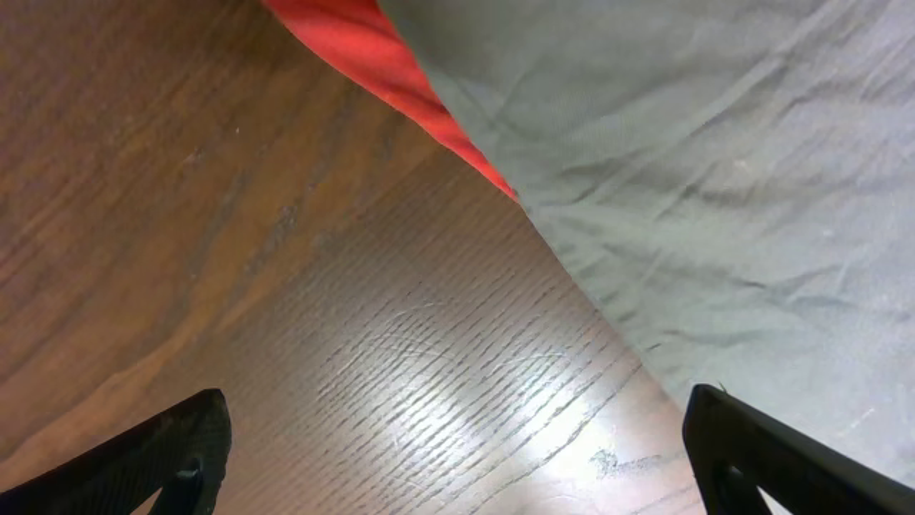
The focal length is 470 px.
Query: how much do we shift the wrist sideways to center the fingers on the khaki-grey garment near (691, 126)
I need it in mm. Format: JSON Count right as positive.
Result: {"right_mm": 99}
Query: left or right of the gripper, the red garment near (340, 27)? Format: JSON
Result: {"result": "left"}
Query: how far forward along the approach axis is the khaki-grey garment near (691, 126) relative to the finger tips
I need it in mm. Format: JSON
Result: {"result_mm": 127}
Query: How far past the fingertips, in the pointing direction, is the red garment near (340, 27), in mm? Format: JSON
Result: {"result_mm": 131}
